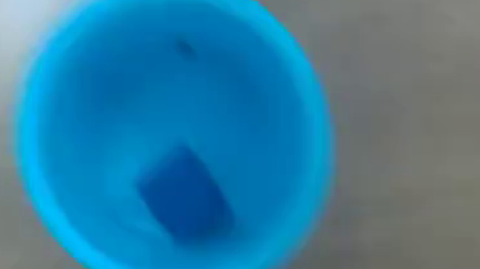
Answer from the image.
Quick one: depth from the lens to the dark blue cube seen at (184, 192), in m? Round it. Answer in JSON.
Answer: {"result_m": 0.29}
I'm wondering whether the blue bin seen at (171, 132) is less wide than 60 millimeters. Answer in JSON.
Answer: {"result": false}
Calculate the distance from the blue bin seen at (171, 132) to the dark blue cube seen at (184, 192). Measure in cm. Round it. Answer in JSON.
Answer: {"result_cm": 4}
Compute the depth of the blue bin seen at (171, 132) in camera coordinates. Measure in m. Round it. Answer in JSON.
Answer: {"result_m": 0.32}
